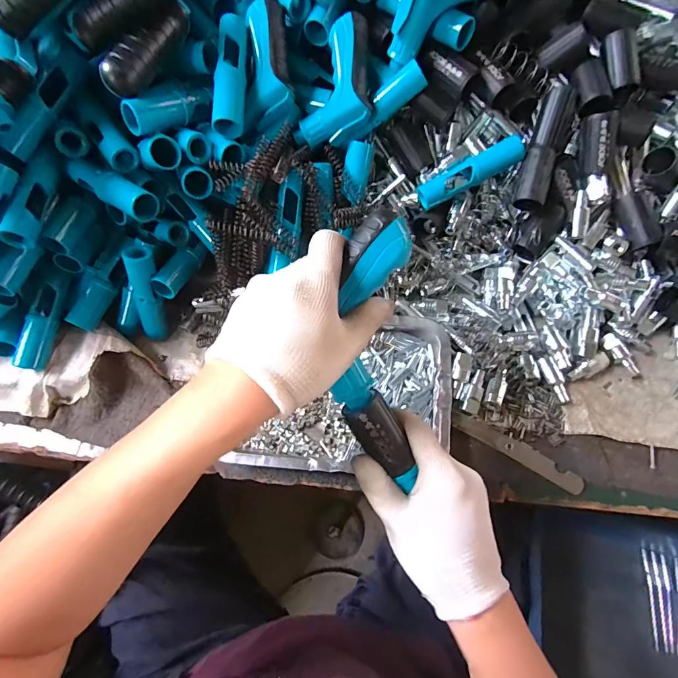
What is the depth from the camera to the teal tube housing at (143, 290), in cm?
44.1
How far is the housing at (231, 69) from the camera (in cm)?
39.1
